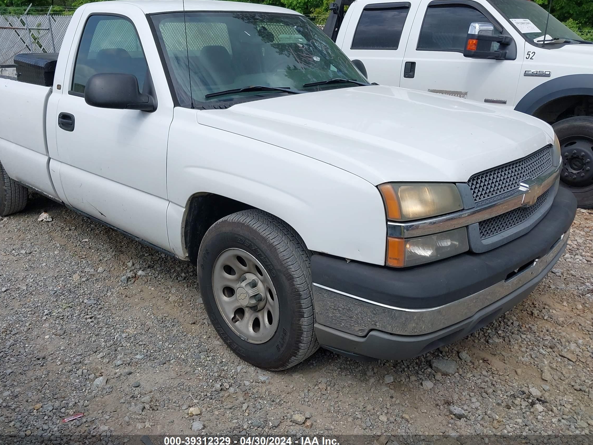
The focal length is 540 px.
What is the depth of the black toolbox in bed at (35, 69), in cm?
440.2
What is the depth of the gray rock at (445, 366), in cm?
293.4
